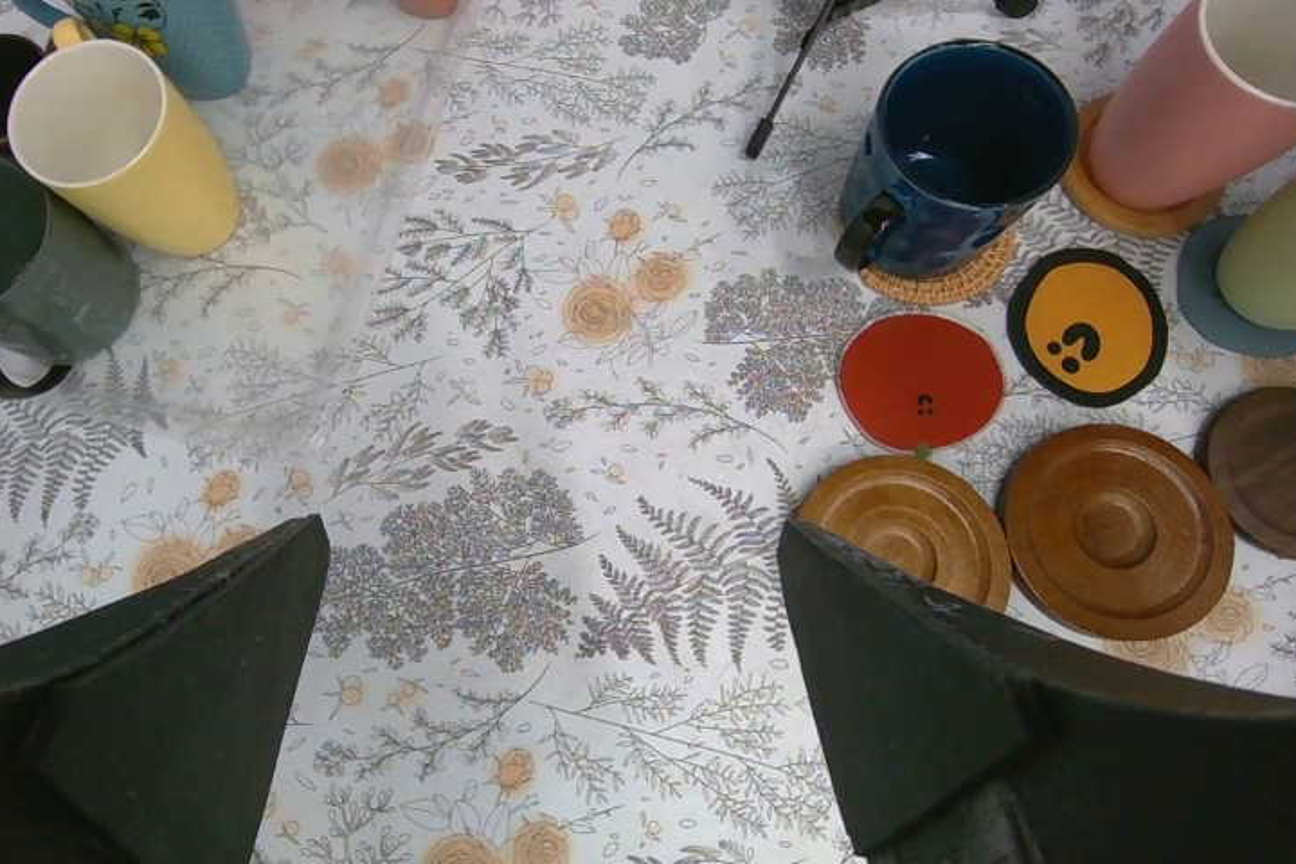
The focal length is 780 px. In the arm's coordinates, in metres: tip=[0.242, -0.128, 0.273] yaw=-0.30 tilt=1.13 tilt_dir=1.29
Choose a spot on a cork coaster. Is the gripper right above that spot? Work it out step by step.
Cork coaster: pixel (958, 287)
Where the gripper would land: (585, 606)
Offset right in the picture: about 0.209 m
Offset up in the picture: about 0.171 m
Picture right, in the arm's axes = (cos(yaw), sin(yaw)) = (cos(-0.30), sin(-0.30)) = (0.955, -0.296)
Picture up, in the arm's axes = (-sin(yaw), cos(yaw)) = (0.296, 0.955)
Move = offset right * picture right + offset up * picture up = 0.209 * (0.955, -0.296) + 0.171 * (0.296, 0.955) = (0.250, 0.101) m
Goal = tip + move = (0.242, -0.128) + (0.250, 0.101) = (0.492, -0.027) m
Length of the move = sqrt(0.250^2 + 0.101^2) = 0.270 m
Lined up (within 0.02 m)? 0.270 >= 0.02, so no
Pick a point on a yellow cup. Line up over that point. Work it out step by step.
Yellow cup: pixel (72, 135)
Where the gripper would land: (585, 606)
Offset right in the picture: about -0.258 m
Offset up in the picture: about 0.231 m
Picture right, in the arm's axes = (cos(yaw), sin(yaw)) = (cos(-0.30), sin(-0.30)) = (0.955, -0.296)
Picture up, in the arm's axes = (-sin(yaw), cos(yaw)) = (0.296, 0.955)
Move = offset right * picture right + offset up * picture up = -0.258 * (0.955, -0.296) + 0.231 * (0.296, 0.955) = (-0.178, 0.297) m
Goal = tip + move = (0.242, -0.128) + (-0.178, 0.297) = (0.064, 0.169) m
Length of the move = sqrt((-0.178)^2 + 0.297^2) = 0.346 m
Lined up to begin with (within 0.02 m)? 0.346 >= 0.02, so no
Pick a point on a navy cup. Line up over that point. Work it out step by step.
Navy cup: pixel (969, 144)
Where the gripper would land: (585, 606)
Offset right in the picture: about 0.209 m
Offset up in the picture: about 0.238 m
Picture right, in the arm's axes = (cos(yaw), sin(yaw)) = (cos(-0.30), sin(-0.30)) = (0.955, -0.296)
Picture up, in the arm's axes = (-sin(yaw), cos(yaw)) = (0.296, 0.955)
Move = offset right * picture right + offset up * picture up = 0.209 * (0.955, -0.296) + 0.238 * (0.296, 0.955) = (0.270, 0.165) m
Goal = tip + move = (0.242, -0.128) + (0.270, 0.165) = (0.512, 0.037) m
Length of the move = sqrt(0.270^2 + 0.165^2) = 0.316 m
Lined up to begin with (within 0.02 m)? 0.316 >= 0.02, so no
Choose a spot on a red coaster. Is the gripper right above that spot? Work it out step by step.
Red coaster: pixel (920, 377)
Where the gripper would land: (585, 606)
Offset right in the picture: about 0.183 m
Offset up in the picture: about 0.120 m
Picture right, in the arm's axes = (cos(yaw), sin(yaw)) = (cos(-0.30), sin(-0.30)) = (0.955, -0.296)
Picture up, in the arm's axes = (-sin(yaw), cos(yaw)) = (0.296, 0.955)
Move = offset right * picture right + offset up * picture up = 0.183 * (0.955, -0.296) + 0.120 * (0.296, 0.955) = (0.210, 0.060) m
Goal = tip + move = (0.242, -0.128) + (0.210, 0.060) = (0.452, -0.068) m
Length of the move = sqrt(0.210^2 + 0.060^2) = 0.218 m
Lined up (within 0.02 m)? 0.218 >= 0.02, so no
